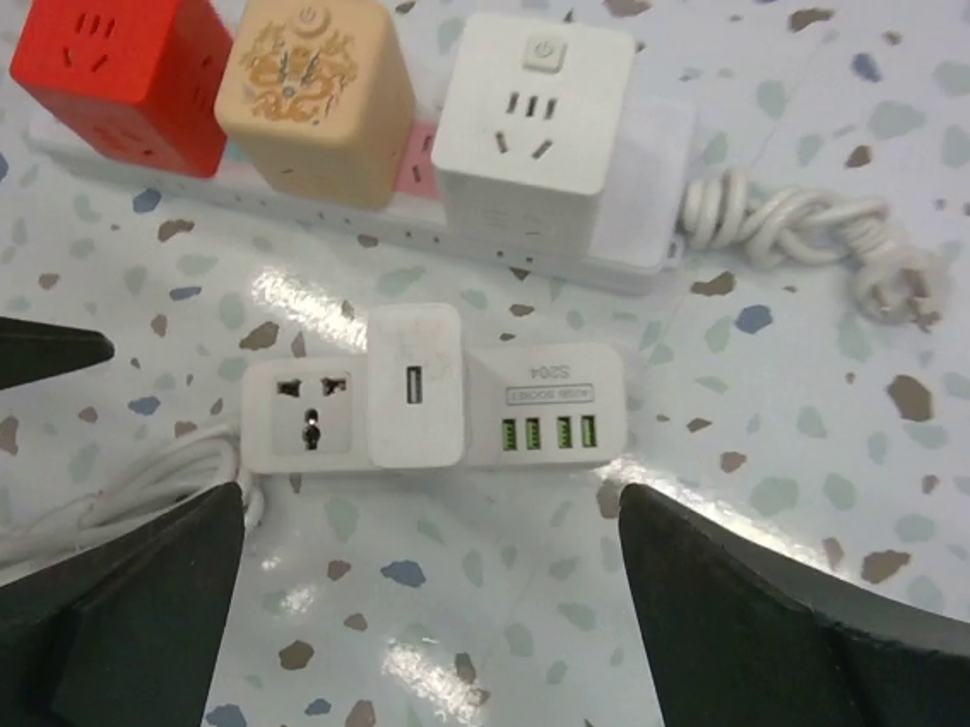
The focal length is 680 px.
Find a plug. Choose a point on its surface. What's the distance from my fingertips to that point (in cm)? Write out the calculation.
Where the fingertips would meet: pixel (429, 502), depth ≈ 14.9 cm
Plug: pixel (419, 409), depth ≈ 21.7 cm
Forward = object depth - fingertip depth = 21.7 - 14.9 = 6.8 cm
Right of the fingertips ≈ -0.4 cm
Down from the fingertips ≈ -2.2 cm
Total distance = sqrt(forward^2 + right^2 + down^2) = sqrt(6.8^2 + (-0.4)^2 + (-2.2)^2) = 7.2 cm
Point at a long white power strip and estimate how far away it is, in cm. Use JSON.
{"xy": [637, 180], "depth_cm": 27.4}
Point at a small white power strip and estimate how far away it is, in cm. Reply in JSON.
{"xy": [543, 409], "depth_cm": 26.8}
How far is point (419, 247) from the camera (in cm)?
30.8
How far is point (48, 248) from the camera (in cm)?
33.9
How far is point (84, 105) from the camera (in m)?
0.253
